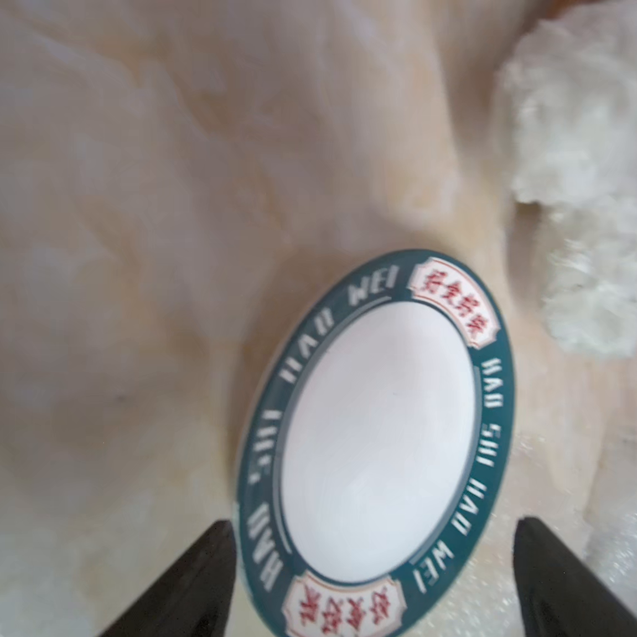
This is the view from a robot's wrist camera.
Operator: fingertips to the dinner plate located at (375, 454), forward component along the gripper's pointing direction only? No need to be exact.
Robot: 8 centimetres
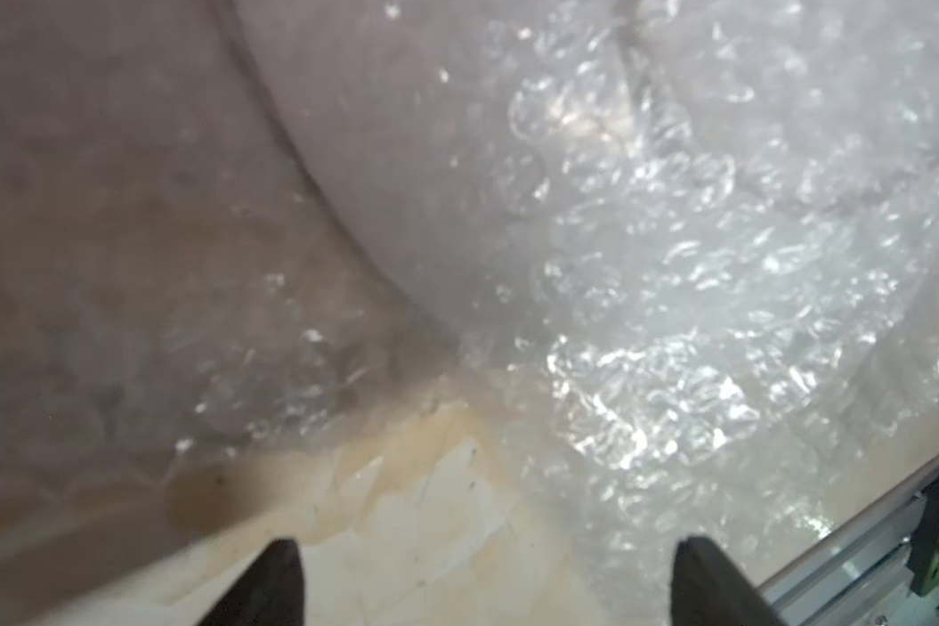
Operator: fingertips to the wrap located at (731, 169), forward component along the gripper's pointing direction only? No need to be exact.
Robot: 4 centimetres
